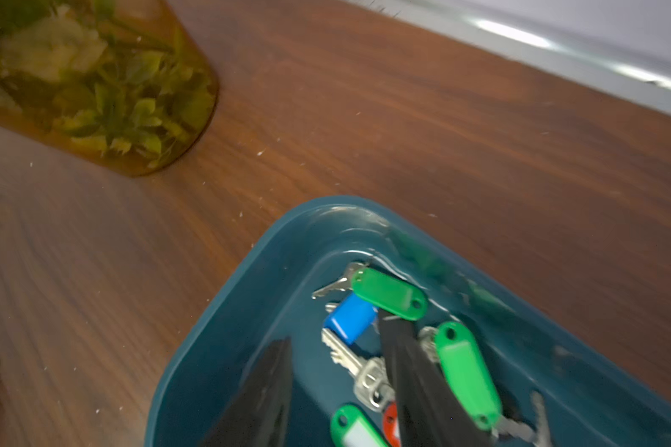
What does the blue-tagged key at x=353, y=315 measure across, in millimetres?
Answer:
~28 mm
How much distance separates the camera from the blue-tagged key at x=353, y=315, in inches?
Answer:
~7.4 in
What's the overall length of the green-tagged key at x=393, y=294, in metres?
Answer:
~0.050 m
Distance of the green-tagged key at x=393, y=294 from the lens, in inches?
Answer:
~7.3 in
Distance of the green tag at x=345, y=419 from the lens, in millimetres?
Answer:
~176 mm
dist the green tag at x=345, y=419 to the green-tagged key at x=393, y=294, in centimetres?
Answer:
~7.7 cm
